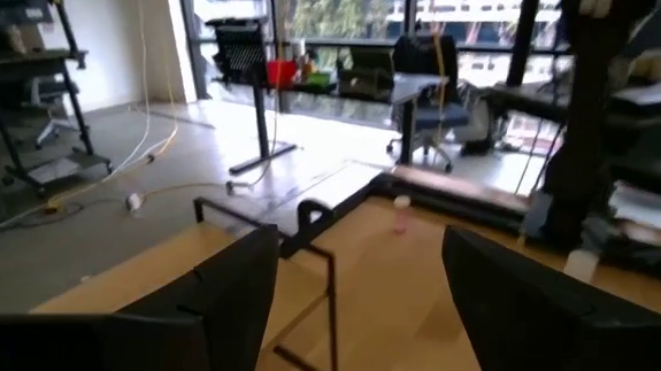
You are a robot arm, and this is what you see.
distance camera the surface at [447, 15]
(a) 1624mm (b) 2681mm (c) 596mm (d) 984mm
b

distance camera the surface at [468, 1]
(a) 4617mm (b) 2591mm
b

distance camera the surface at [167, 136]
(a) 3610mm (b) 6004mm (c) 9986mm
a

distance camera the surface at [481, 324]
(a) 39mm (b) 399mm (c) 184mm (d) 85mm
d

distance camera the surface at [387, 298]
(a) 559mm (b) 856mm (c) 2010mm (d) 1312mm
a

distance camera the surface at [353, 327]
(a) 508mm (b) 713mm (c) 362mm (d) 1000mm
a

